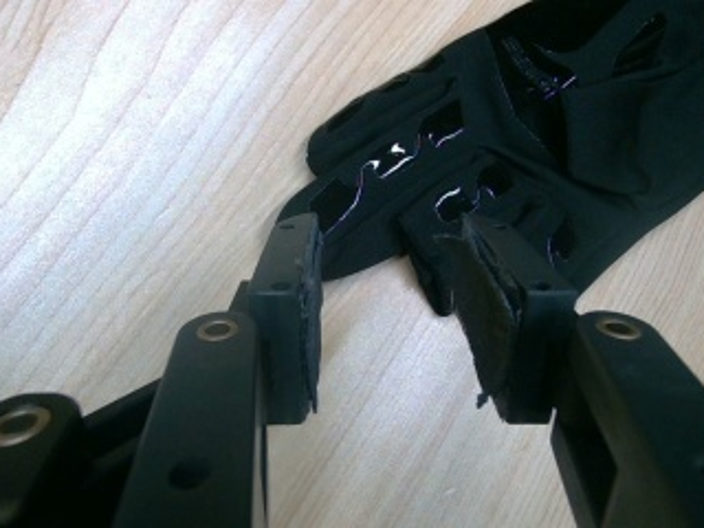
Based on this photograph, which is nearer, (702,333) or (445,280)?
(445,280)

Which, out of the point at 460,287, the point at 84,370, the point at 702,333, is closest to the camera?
the point at 460,287

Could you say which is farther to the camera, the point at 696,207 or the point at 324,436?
the point at 696,207

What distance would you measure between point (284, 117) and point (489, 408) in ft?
0.383

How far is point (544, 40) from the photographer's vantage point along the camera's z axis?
0.174m

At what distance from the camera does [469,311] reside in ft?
0.327

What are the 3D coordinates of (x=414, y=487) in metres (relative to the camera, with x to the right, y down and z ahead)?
(0.019, 0.067, 0.143)

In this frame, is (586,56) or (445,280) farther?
(586,56)

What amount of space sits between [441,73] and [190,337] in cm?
13.0

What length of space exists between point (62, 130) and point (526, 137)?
148mm

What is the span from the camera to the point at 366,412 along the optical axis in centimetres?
14.4

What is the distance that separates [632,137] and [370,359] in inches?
5.01

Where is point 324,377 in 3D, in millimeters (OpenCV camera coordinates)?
(-8, 34, 144)

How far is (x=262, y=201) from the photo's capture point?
0.496 feet

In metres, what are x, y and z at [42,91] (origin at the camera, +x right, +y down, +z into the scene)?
(-0.093, -0.052, 0.143)

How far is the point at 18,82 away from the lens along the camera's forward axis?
142 millimetres

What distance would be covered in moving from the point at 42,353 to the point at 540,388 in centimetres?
12.5

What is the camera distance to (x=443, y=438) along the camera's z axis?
14.8 cm

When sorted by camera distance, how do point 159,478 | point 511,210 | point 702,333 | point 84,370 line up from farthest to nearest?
point 702,333 > point 511,210 > point 84,370 > point 159,478

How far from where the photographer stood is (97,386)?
0.130 meters

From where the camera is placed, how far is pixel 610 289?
173 mm

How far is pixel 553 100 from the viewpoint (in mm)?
166

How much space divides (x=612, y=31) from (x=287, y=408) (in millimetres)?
183
